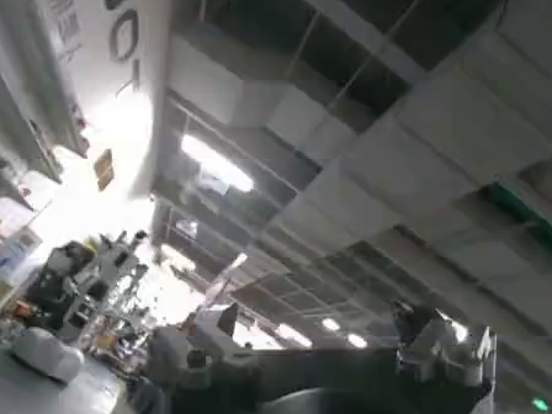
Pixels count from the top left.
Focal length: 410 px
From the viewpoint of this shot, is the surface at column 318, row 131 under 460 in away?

Yes

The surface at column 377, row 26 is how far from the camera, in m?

That's 3.627 m.

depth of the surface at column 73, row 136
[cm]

Maybe 379.2 cm.

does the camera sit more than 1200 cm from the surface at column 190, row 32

No

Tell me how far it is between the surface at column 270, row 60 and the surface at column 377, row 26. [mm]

Roughly 1942 mm in a straight line.

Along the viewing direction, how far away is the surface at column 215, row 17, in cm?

About 520.6 cm.

